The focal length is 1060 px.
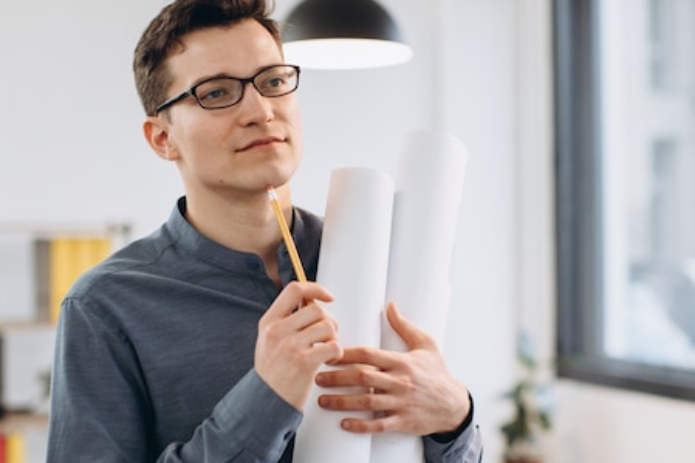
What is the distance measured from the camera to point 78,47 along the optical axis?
3.94 m

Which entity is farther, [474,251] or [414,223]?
[474,251]

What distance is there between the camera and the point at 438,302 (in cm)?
138

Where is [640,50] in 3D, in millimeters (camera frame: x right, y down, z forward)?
(1119, -693, 4072)

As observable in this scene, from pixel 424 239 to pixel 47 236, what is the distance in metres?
2.72

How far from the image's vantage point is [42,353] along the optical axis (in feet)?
12.8

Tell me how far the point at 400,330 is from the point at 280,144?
0.90ft

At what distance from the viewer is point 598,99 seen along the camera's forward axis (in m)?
4.17

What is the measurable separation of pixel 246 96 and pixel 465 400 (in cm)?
46

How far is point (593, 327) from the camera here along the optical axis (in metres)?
4.14

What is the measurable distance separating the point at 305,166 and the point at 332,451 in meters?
2.78

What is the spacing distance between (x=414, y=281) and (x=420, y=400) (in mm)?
167

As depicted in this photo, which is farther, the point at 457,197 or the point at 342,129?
the point at 342,129

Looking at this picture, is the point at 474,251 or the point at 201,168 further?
the point at 474,251

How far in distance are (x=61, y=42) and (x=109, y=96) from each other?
0.86 ft

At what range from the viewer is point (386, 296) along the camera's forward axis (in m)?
1.38

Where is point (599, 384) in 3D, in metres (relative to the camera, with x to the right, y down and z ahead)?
(0.94, 0.57, 3.97)

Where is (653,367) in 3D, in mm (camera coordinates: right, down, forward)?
(1105, 491, 3836)

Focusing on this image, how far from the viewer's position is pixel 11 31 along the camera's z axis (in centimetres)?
388

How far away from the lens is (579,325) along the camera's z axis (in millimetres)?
4173

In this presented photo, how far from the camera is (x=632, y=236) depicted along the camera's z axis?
4.09 m
